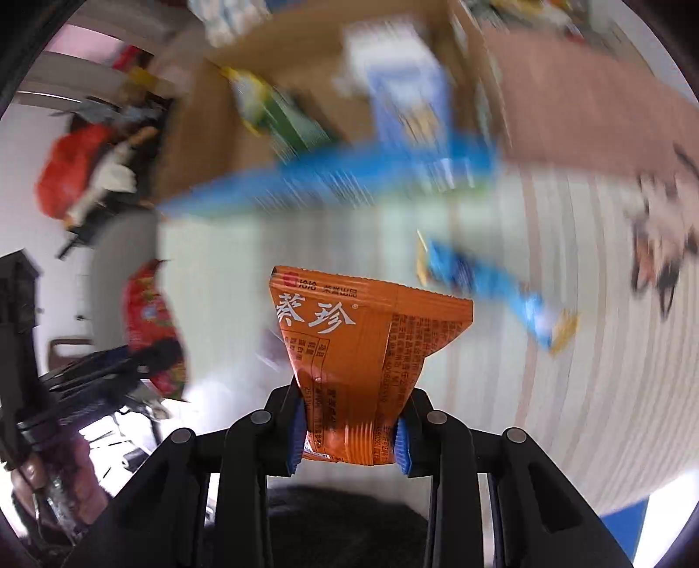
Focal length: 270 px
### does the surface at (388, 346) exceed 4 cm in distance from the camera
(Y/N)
Y

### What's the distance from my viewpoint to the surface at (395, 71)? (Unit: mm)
around 215 mm

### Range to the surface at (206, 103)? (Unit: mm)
around 267 mm

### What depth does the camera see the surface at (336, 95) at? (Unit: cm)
around 27.5 cm

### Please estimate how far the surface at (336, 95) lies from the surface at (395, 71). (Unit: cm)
around 9.0 cm

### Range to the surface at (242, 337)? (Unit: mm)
around 349 mm

